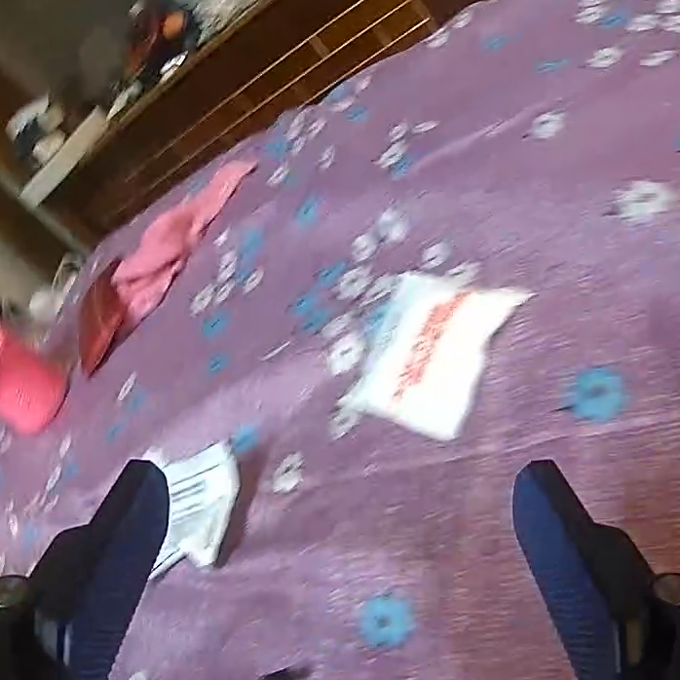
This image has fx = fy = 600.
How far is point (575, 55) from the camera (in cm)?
37.1
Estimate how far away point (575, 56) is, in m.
0.369
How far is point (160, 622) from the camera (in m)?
0.270
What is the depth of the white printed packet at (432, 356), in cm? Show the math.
True size ≈ 7.0 cm
Edge pixels: (402, 424), (463, 288)
Apparent size = √((463 - 402)² + (424 - 288)²) = 149 px
Depth = focal length × true size / apparent size = 600 × 7.0 / 149 = 28.2 cm
